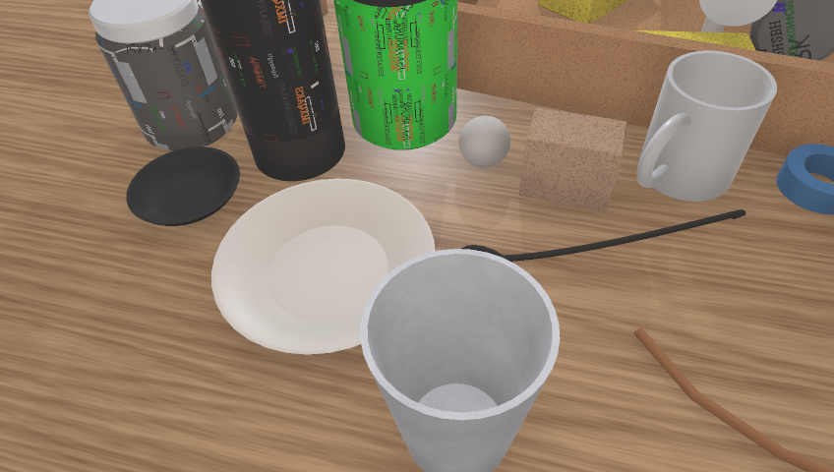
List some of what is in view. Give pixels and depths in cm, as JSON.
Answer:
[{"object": "bowl", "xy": [183, 186], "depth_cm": 46.2}, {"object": "jar", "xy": [166, 69], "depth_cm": 43.4}]

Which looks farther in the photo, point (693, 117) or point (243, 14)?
point (693, 117)

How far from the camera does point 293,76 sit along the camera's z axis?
39.9cm

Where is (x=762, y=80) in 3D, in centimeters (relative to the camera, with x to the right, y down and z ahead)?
(23.4, -10.6, 39.9)

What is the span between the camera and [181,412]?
342 mm

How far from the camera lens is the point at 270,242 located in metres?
0.415

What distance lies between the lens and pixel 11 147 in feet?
1.675

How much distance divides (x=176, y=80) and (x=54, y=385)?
0.228 metres

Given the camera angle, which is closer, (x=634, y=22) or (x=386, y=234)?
(x=386, y=234)

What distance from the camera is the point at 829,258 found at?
1.294 ft

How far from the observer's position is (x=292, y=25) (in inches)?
14.75

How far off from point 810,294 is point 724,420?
11.8 cm

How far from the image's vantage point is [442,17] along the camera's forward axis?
0.405 metres

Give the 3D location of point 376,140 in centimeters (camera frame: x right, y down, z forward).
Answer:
(-3.3, -7.8, 47.7)

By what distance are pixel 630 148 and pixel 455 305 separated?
0.842ft

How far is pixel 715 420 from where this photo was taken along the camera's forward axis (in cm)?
32.5

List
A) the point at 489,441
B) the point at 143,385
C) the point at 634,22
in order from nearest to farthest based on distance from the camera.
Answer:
the point at 489,441 → the point at 143,385 → the point at 634,22

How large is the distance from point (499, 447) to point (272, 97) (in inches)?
10.74
